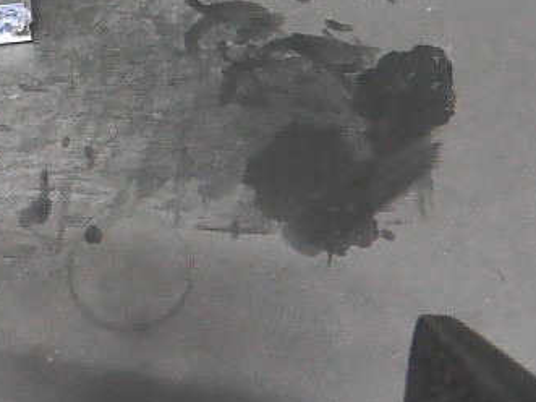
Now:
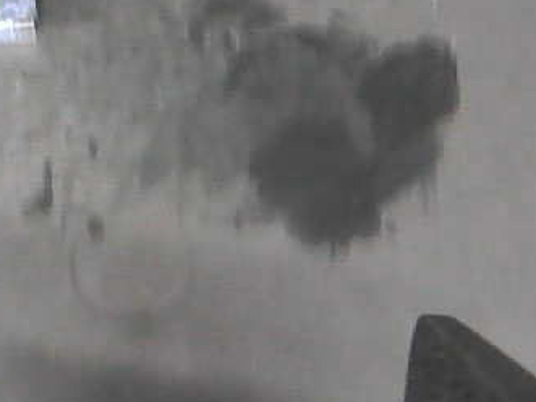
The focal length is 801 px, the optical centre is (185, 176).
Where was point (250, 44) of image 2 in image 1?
[245, 55]
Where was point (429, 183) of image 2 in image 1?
[426, 191]
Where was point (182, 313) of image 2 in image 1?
[180, 322]
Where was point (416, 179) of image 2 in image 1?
[413, 186]
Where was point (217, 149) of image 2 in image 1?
[214, 159]
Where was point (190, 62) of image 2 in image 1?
[186, 72]
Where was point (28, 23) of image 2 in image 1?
[25, 37]
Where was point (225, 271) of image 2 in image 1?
[223, 279]
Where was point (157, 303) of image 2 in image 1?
[155, 312]
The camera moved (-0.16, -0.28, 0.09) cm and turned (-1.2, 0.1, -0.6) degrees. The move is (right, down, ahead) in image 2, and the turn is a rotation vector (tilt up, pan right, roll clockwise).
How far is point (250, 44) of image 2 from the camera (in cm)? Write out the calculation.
Match in image 1: (245, 55)
Lens distortion: small
Corrected for the turn = (245, 55) rotated by (1.2, -0.1, 0.6) degrees = (245, 38)
Disparity in y = 38 − 44 = -6 px, too small to triangulate
Estimated depth ≈ 33.1 cm
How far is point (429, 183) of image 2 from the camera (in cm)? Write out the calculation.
Match in image 1: (426, 191)
Lens distortion: small
Corrected for the turn = (426, 191) rotated by (1.2, -0.1, 0.6) degrees = (424, 177)
Disparity in y = 177 − 183 = -6 px, too small to triangulate
Estimated depth ≈ 30.2 cm
